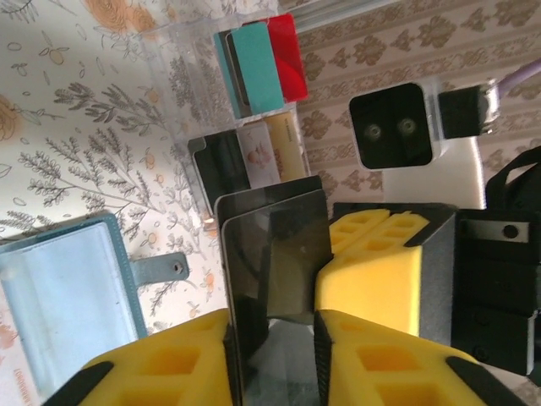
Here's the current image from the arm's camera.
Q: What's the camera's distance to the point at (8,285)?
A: approx. 17.1 cm
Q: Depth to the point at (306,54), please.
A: approx. 78.0 cm
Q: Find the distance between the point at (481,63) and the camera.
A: approx. 63.1 cm
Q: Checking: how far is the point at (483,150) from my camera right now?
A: approx. 62.0 cm
